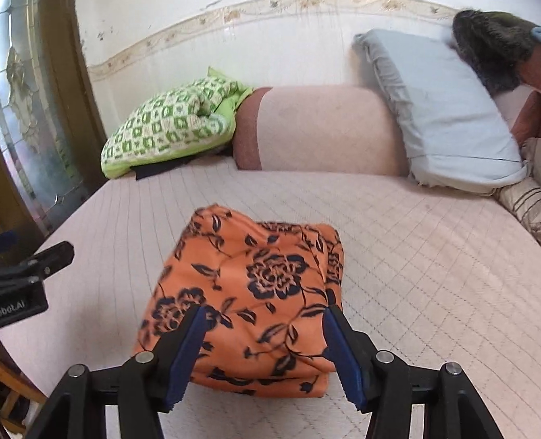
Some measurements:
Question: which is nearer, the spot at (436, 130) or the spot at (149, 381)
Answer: The spot at (149, 381)

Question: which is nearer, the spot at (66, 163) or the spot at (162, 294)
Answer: The spot at (162, 294)

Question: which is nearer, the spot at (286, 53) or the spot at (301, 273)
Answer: The spot at (301, 273)

